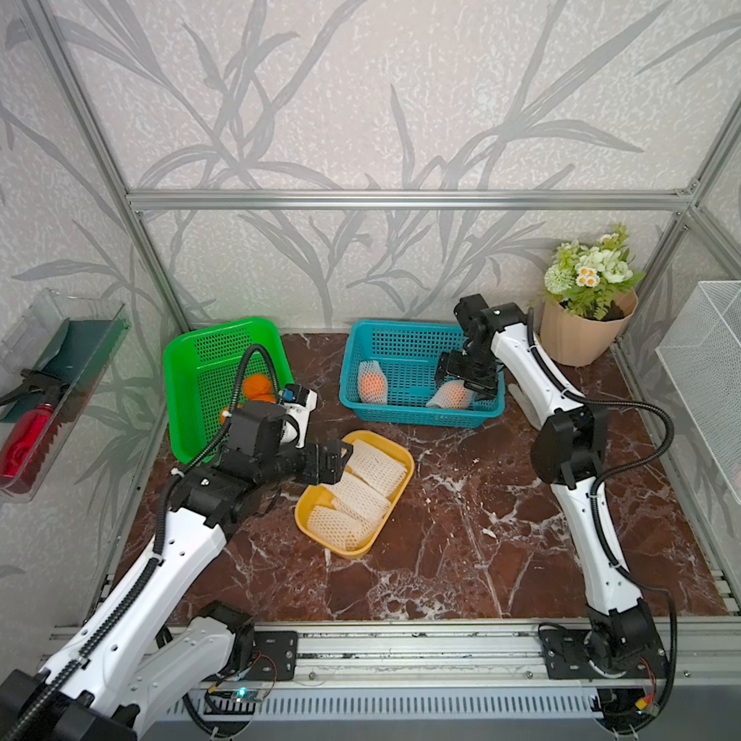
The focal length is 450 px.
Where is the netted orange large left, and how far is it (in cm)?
(373, 388), 102.7 cm
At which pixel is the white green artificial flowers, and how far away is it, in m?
(593, 280), 0.886 m
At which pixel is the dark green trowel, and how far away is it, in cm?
(92, 346), 70.4 cm
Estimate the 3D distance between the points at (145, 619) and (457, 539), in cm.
58.4
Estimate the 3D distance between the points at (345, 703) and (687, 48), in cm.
121.8
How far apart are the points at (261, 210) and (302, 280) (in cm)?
20.0
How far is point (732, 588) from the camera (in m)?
0.852
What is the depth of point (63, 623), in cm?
80.2
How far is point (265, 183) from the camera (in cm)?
95.1
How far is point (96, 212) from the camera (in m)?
0.895
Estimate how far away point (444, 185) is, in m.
0.965
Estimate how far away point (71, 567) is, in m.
0.831
